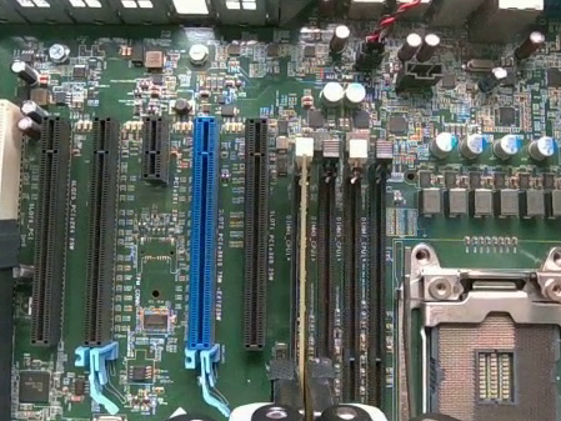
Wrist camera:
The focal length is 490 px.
Operator: For this image, determine the depth of pixel (200, 158). Measure in centimeters. Roughly is fine. Spell it out.
Robot: Nineteen centimetres.
Operator: Give me the range from the camera to pixel (455, 270). Measure in centimeters. Roughly is fine. Spell it out.
Robot: Twenty centimetres.
Operator: Tell me how far into the scene pixel (86, 270) sits, measured from the camera. Measure in centimeters. Roughly is fine. Spell it out.
Robot: Nineteen centimetres.
Operator: What distance is pixel (327, 204) from the camera at? Measure in centimeters. Roughly is fine. Spell it out.
Robot: Twenty centimetres.
